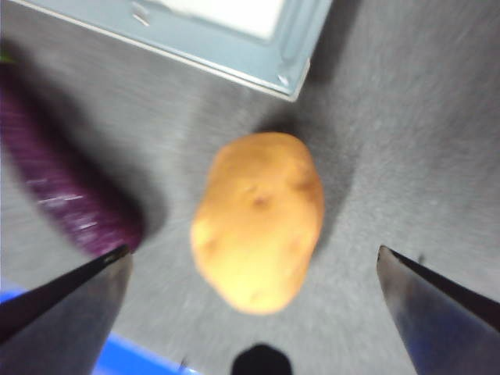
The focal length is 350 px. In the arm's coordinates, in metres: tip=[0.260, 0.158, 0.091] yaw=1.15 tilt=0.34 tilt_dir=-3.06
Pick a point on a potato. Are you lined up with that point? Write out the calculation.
Potato: at (255, 230)
Where the gripper would land: (263, 242)
Offset right in the picture ≈ -0.004 m
Offset up in the picture ≈ 0.006 m
Picture right, in the arm's axes = (cos(yaw), sin(yaw)) = (cos(1.15), sin(1.15)) = (0.408, 0.913)
Picture up, in the arm's axes = (-sin(yaw), cos(yaw)) = (-0.913, 0.408)
Move = offset right × picture right + offset up × picture up = -0.004 × (0.408, 0.913) + 0.006 × (-0.913, 0.408) = (-0.007, -0.001) m
Goal = tip + move = (0.260, 0.158) + (-0.007, -0.001) = (0.253, 0.157) m
Length of the move = √((-0.007)² + (-0.001)²) = 0.007 m
Lined up (within 0.02 m)? 0.007 < 0.02, so yes
